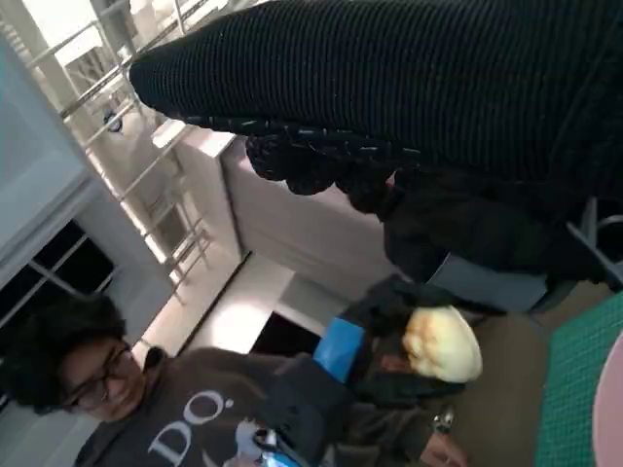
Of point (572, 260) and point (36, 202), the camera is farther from point (36, 202).
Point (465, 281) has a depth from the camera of 1.38 m.
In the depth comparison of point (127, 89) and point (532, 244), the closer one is point (532, 244).
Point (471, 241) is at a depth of 1.23 m.
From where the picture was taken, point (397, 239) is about 1.49 m away.
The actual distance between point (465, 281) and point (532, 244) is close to 0.29 m.
